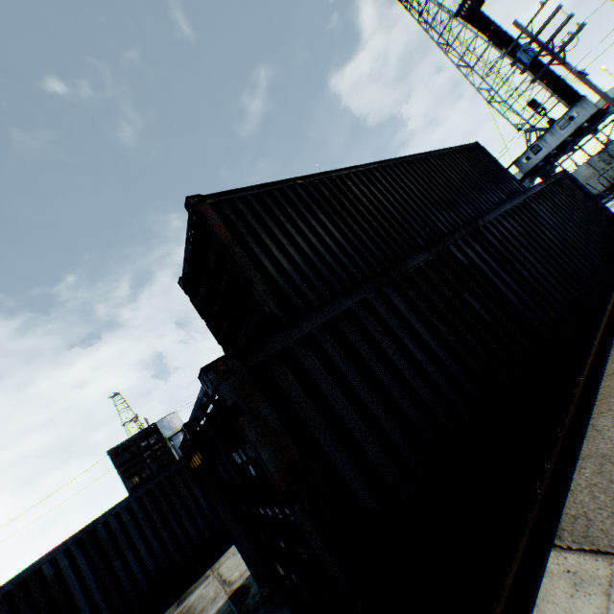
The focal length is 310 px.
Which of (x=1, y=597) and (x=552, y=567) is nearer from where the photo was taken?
(x=552, y=567)

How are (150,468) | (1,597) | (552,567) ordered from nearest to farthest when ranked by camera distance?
(552,567) → (1,597) → (150,468)

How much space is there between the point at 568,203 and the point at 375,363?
28.1ft

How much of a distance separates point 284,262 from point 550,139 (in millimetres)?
37438

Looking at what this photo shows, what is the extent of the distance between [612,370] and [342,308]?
427cm

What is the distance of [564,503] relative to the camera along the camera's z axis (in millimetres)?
3055

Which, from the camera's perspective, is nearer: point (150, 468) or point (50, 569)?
point (50, 569)

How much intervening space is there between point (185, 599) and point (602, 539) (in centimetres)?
945

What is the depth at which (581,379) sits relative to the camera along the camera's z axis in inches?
168

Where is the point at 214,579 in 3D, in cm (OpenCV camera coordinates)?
(-231, 682, 767)

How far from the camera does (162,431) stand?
5109 cm

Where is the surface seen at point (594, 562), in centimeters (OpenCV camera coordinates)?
(226, 201, 242)

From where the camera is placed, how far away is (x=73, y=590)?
765cm

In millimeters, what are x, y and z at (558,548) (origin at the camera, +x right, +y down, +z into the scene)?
(2216, 2123, 2701)

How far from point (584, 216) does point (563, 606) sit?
30.2 ft

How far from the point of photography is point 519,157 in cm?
3183

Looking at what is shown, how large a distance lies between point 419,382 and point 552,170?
4934cm

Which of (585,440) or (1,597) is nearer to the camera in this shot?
(585,440)

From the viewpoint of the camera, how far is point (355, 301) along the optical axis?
338cm

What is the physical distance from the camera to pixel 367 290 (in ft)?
11.6

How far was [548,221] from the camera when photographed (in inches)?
271

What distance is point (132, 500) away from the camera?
8.91m

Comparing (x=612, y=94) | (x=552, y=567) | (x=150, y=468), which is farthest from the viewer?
(x=612, y=94)
